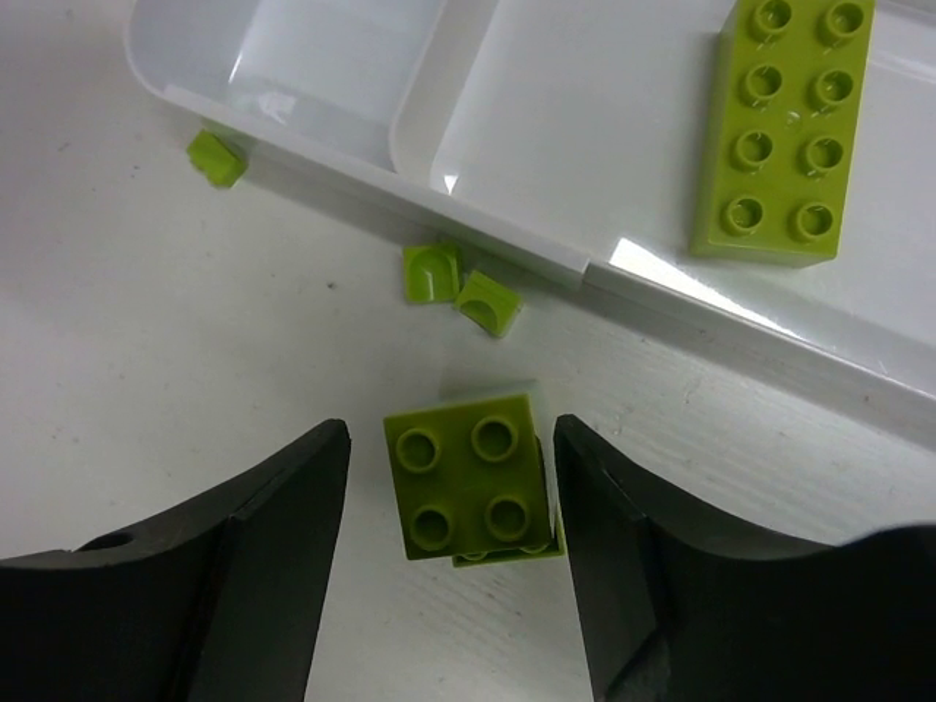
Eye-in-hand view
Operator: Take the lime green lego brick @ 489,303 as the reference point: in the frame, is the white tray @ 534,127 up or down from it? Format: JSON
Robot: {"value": "up"}
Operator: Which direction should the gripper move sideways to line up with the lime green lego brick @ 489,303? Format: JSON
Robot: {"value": "right"}
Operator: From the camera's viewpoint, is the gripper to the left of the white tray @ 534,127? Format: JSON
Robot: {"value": true}
